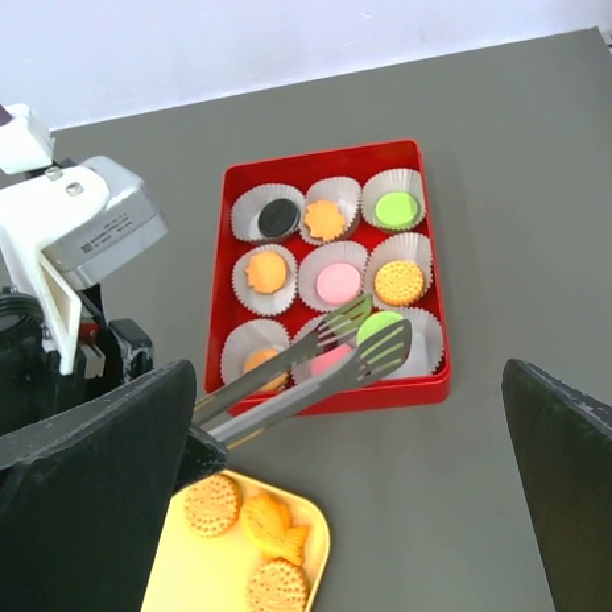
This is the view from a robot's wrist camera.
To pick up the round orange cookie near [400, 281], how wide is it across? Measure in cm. 4.7
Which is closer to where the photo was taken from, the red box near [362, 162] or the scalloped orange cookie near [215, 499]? scalloped orange cookie
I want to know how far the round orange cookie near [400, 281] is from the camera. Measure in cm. 48.6
